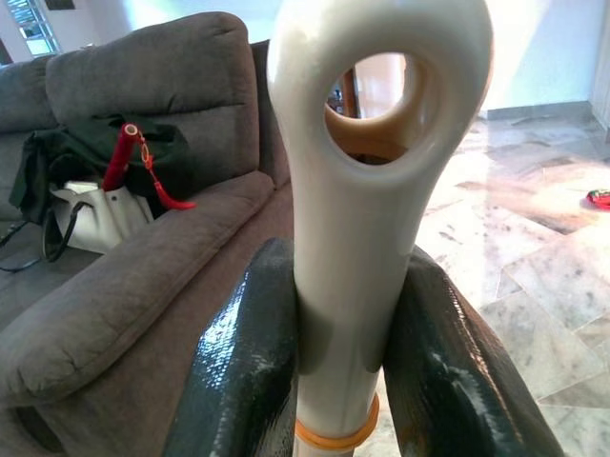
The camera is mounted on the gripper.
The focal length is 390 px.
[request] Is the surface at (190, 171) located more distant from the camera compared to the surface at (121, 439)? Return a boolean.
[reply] true
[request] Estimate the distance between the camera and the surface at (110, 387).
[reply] roughly 600 mm
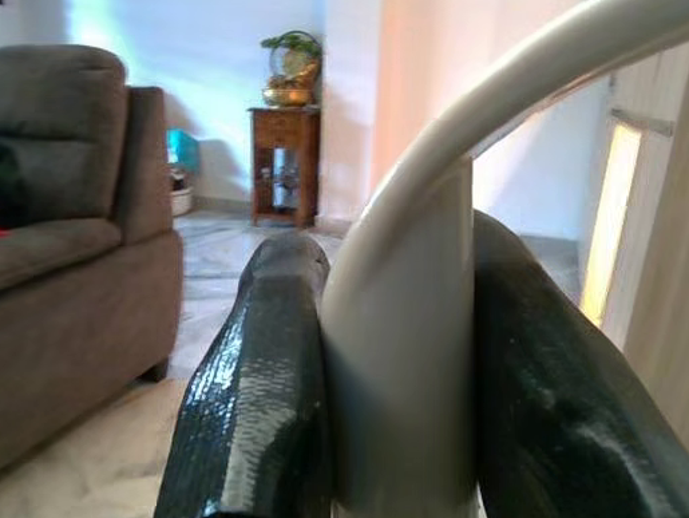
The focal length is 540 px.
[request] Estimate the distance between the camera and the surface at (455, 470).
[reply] roughly 71 mm
